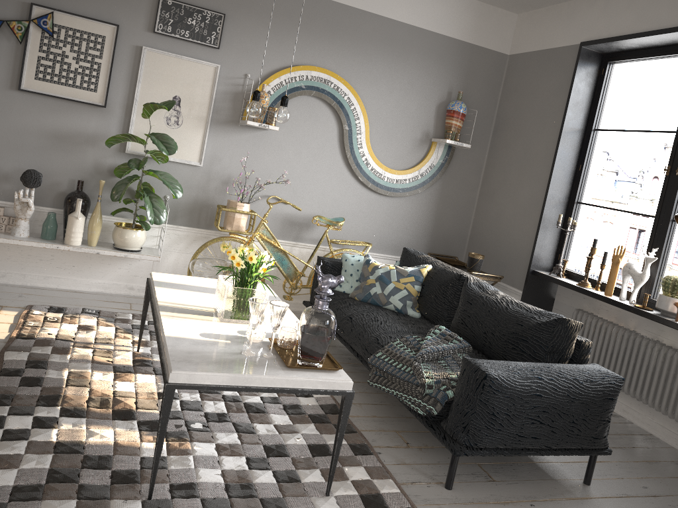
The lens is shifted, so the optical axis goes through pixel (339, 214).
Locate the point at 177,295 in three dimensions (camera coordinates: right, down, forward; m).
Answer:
(-0.83, 0.42, 3.01)

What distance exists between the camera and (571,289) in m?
4.32

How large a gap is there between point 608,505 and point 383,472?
3.64 feet

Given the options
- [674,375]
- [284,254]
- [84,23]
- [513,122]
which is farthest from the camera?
[513,122]

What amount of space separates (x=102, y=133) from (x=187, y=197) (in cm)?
78

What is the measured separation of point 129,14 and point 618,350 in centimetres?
426

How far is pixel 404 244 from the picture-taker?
539 centimetres

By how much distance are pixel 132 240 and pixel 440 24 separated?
3173mm

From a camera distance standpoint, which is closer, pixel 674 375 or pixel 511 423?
pixel 511 423

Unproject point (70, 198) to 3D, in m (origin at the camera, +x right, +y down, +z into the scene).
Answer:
(-1.92, -0.11, 4.19)

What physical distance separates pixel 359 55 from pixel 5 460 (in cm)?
385

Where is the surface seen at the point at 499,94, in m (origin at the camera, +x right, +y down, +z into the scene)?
(1.51, -1.12, 5.50)

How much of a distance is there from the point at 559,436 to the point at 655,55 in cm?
289

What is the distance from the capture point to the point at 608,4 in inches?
174

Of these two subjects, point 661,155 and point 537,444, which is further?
point 661,155

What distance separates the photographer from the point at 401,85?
16.8ft

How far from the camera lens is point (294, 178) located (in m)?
4.93

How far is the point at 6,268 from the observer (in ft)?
14.0

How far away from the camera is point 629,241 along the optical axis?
4112 centimetres

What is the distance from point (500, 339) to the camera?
319cm

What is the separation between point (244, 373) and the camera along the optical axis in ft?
7.13

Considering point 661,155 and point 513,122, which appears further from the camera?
point 661,155

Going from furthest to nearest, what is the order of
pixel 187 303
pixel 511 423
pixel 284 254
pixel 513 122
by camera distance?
pixel 513 122, pixel 284 254, pixel 187 303, pixel 511 423
